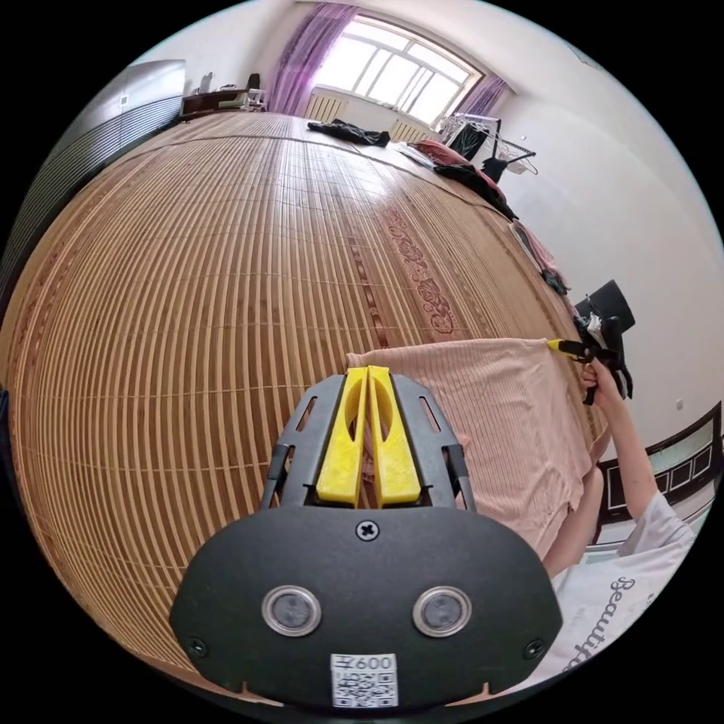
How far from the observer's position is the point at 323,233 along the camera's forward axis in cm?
31.3

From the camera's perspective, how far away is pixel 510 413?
0.309 m

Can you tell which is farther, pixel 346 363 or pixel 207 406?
pixel 346 363

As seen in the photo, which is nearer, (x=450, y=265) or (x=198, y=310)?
(x=198, y=310)

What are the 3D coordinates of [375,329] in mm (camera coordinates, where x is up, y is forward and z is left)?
(51, 273, -12)

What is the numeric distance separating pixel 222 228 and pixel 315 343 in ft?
0.799

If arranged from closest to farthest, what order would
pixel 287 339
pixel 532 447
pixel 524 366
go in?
pixel 287 339, pixel 532 447, pixel 524 366

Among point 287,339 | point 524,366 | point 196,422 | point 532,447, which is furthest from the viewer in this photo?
point 524,366

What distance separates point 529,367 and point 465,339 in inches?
8.48

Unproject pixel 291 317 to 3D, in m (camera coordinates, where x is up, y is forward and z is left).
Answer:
(0.059, 0.233, 0.085)

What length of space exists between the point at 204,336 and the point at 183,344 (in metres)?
0.024

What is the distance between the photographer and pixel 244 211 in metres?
0.268

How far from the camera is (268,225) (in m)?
0.275

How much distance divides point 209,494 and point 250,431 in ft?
0.234

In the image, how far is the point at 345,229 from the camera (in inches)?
13.34

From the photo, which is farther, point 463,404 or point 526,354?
point 526,354

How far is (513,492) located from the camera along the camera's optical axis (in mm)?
251

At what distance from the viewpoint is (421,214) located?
1.642 ft

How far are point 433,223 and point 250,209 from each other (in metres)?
0.469

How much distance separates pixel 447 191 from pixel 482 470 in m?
1.146

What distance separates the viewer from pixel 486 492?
23.3cm

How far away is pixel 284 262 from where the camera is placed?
0.259 m

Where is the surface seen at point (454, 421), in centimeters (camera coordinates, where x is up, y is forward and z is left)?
(-6.8, 25.8, -11.5)
